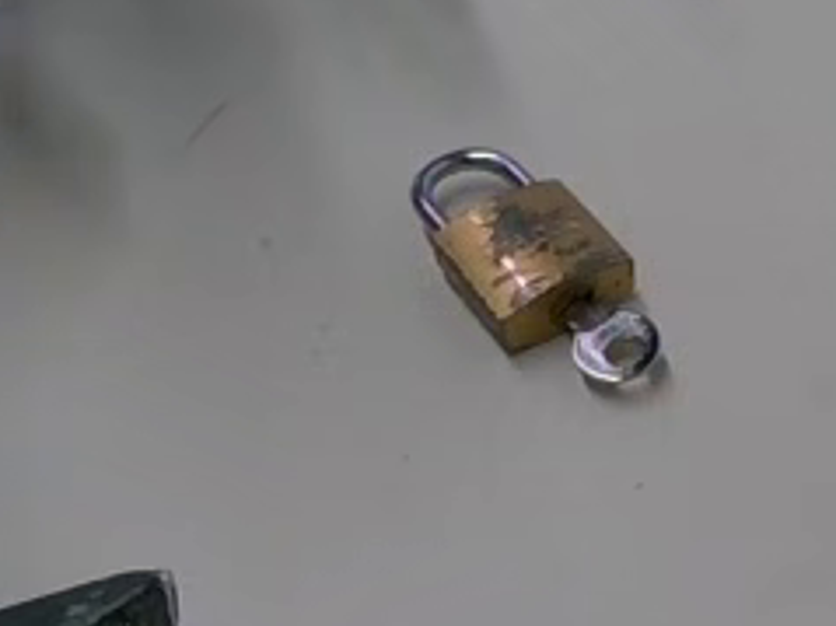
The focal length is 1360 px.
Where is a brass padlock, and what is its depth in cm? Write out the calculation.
Location: (533, 264)
Endpoints: (483, 321), (589, 214)
Apparent size = √((589 - 483)² + (321 - 214)²) = 151 px
True size ≈ 2.2 cm
Distance from the camera = focal length · true size / apparent size = 1360 · 2.2 / 151 = 19.8 cm
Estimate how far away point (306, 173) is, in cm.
21.4
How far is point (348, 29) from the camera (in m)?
0.235
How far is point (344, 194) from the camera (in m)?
0.211
